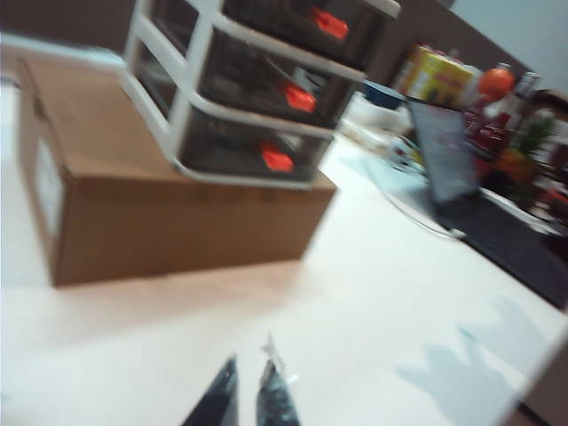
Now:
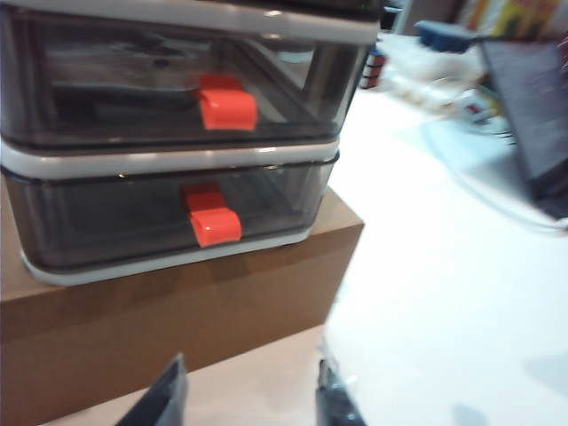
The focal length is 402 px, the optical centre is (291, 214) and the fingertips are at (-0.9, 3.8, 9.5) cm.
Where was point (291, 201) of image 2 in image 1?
[307, 160]
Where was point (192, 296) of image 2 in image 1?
[247, 209]
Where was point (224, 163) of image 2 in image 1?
[285, 128]
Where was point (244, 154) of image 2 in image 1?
[295, 126]
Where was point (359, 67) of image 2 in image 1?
[352, 92]
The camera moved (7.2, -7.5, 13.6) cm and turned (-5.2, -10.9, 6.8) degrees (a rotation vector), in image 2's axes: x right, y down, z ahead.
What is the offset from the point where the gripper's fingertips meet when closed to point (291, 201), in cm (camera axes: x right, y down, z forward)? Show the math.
Match in image 1: (307, 160)
Lens distortion: small
With the camera's turn undone = (307, 160) rotated by (5.2, 10.9, -6.8) degrees = (377, 114)
Shift in y = 114 − 201 = -87 px
Pixels from centre = 114 − 214 = -100 px
Depth = (focal length × move down − pixels from centre × move ahead) ÷ shift = (402 × (-7.5) − (-100) × 13.6) ÷ (-87) = (-3015 − (-1360)) ÷ (-87) = -1655 ÷ (-87) = 19.0 cm
Right of the camera = (x − centre x) × depth ÷ focal length = (291 − 291) × 19.0 ÷ 402 = 0.0 cm
Down from the camera = (y − centre y) × depth ÷ focal length = (201 − 214) × 19.0 ÷ 402 = -0.6 cm
From the fingertips = (right, down, depth) − fingertips = (0.0, -0.6, 19.0) − (-0.9, 3.8, 9.5) = (0.9, -4.4, 9.5) cm
Between the fingers? no
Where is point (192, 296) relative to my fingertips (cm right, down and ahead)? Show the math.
Match in image 1: (247, 209)
Lens distortion: small
With the camera's turn undone = (247, 209) rotated by (5.2, 10.9, -6.8) degrees = (321, 173)
Shift in x = 321 − 192 = 129 px
Pixels from centre = 321 − 291 = 30 px
Depth = (focal length × move right − pixels from centre × move ahead) ÷ shift = (402 × 7.2 − 30 × 13.6) ÷ 129 = (2894.4 − 408) ÷ 129 = 2486.4 ÷ 129 = 19.3 cm
Right of the camera = (x − centre x) × depth ÷ focal length = (192 − 291) × 19.3 ÷ 402 = -4.8 cm
Down from the camera = (y − centre y) × depth ÷ focal length = (296 − 214) × 19.3 ÷ 402 = 3.9 cm
From the fingertips = (right, down, depth) − fingertips = (-4.8, 3.9, 19.3) − (-0.9, 3.8, 9.5) = (-3.9, 0.1, 9.8) cm
Between the fingers? no
